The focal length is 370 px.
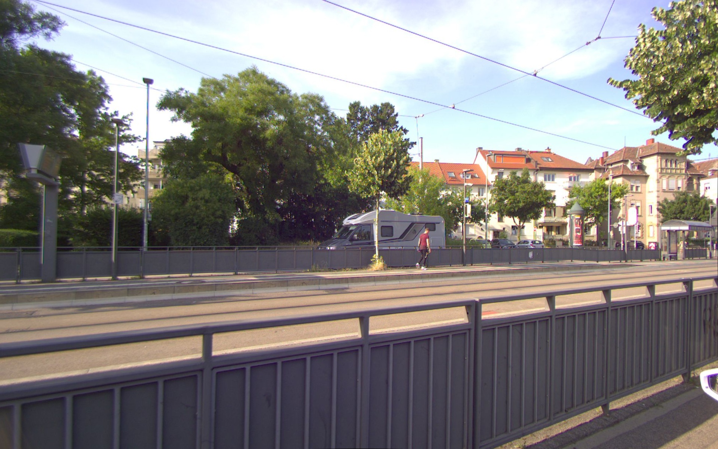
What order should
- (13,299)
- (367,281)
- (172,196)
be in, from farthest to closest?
(172,196) > (367,281) > (13,299)

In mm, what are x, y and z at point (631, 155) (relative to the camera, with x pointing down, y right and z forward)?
(-12382, 48173, 65900)

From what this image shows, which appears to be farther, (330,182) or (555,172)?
(555,172)

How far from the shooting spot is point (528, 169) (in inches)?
2463

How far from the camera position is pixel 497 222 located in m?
61.8

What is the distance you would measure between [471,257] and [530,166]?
50.7 m

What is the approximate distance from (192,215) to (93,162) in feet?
77.1

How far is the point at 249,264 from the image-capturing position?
43.0 feet

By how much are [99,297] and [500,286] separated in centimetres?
1089

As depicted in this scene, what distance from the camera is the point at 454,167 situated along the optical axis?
6420cm

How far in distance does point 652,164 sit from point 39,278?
79.6m

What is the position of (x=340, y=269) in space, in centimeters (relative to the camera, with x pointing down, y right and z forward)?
(147, -78, 1323)

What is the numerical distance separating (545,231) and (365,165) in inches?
2281

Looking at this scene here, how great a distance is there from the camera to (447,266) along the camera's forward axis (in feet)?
48.0

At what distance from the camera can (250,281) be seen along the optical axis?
10.4 metres

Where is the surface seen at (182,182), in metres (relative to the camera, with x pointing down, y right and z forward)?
(-2.20, -9.28, 19.03)

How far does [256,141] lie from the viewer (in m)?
22.2

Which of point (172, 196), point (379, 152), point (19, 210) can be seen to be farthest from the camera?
point (19, 210)

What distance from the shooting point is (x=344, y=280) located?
11.7 meters

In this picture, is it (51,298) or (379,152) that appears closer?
(51,298)

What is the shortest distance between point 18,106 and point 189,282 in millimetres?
13444

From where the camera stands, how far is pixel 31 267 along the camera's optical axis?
33.2 feet

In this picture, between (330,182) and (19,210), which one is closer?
(19,210)
